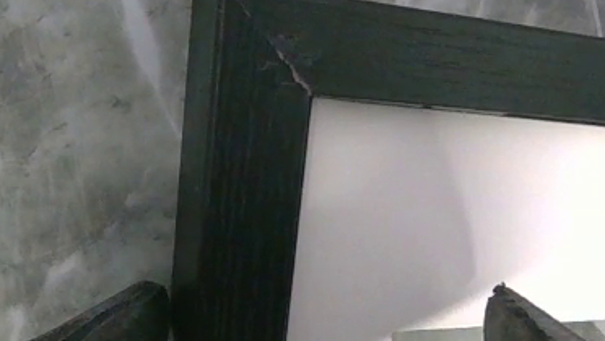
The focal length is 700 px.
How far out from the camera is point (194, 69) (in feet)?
0.457

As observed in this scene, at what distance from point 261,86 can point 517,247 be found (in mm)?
75

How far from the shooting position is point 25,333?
146mm

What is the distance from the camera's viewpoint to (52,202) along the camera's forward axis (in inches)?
5.62

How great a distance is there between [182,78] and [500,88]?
6.5 cm

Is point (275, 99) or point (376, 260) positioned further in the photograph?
point (376, 260)

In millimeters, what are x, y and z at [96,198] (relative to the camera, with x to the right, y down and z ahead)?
(-41, 6, 145)

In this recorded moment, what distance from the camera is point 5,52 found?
135mm

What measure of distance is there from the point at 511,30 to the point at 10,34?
9.6 centimetres

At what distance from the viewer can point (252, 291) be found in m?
0.132

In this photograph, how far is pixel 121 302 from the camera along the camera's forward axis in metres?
0.130

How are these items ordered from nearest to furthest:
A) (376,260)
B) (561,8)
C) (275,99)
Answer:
(275,99) < (376,260) < (561,8)

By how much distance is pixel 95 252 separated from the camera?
0.147 meters

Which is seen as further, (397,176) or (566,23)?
(566,23)

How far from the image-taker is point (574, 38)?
5.72 inches

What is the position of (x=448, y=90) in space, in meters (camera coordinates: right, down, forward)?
(0.029, -0.016, 0.138)

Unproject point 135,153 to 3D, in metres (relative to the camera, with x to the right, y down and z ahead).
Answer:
(-0.034, -0.003, 0.146)

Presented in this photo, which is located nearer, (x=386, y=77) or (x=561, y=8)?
(x=386, y=77)

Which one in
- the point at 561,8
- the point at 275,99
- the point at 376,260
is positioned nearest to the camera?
the point at 275,99

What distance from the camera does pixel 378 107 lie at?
141 millimetres

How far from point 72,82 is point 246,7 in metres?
0.040

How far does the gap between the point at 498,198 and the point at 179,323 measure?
0.075m

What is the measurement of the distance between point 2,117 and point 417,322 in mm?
96
